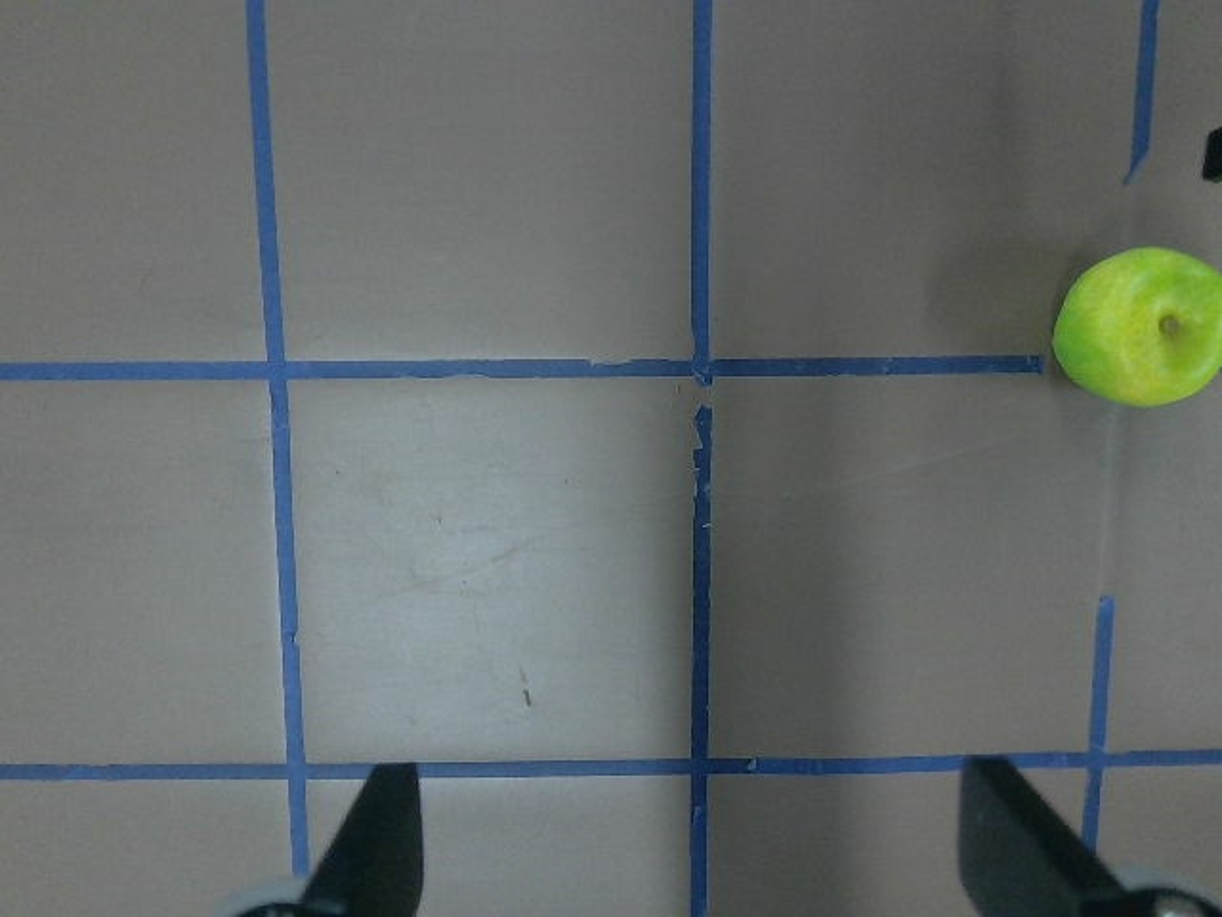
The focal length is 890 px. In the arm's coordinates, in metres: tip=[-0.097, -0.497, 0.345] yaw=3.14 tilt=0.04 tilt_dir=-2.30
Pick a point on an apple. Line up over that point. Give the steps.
Apple: at (1138, 323)
Going straight down, the gripper lands at: (628, 508)
Gap right in the image ≈ 0.252 m
Gap up in the image ≈ 0.095 m
Image right, in the arm's axes = (cos(yaw), sin(yaw)) = (cos(3.14), sin(3.14)) = (-1.000, 0.002)
Image up, in the arm's axes = (-sin(yaw), cos(yaw)) = (-0.002, -1.000)
Move = gap right * image right + gap up * image up = 0.252 * (-1.000, 0.002) + 0.095 * (-0.002, -1.000) = (-0.252, -0.094) m
Goal = tip + move = (-0.097, -0.497) + (-0.252, -0.094) = (-0.349, -0.591) m
Length of the move = sqrt((-0.252)^2 + (-0.094)^2) = 0.269 m
Lined up before moving (within 0.02 m)? 0.269 >= 0.02, so no
